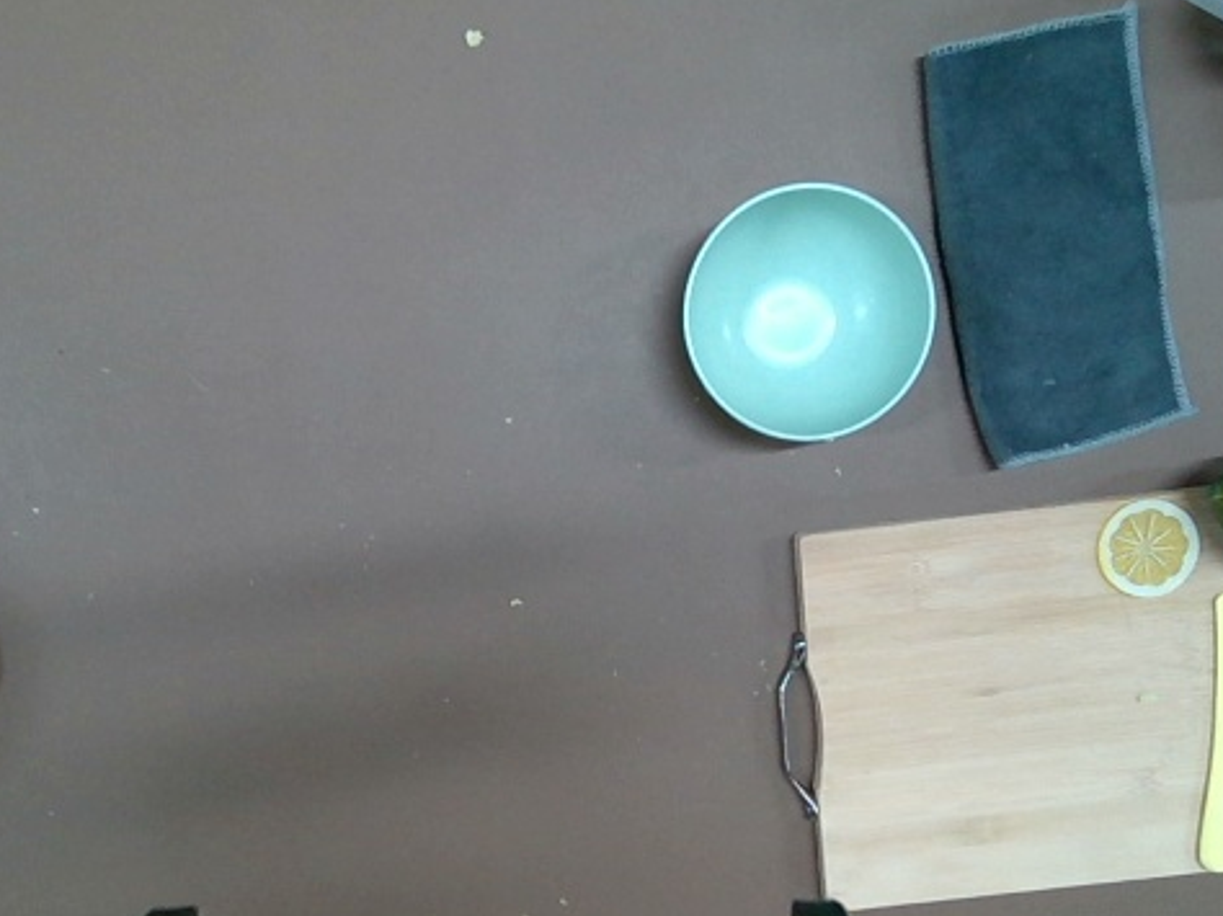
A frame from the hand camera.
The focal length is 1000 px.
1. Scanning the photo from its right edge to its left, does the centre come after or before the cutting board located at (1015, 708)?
after
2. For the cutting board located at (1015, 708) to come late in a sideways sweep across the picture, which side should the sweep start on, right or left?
left
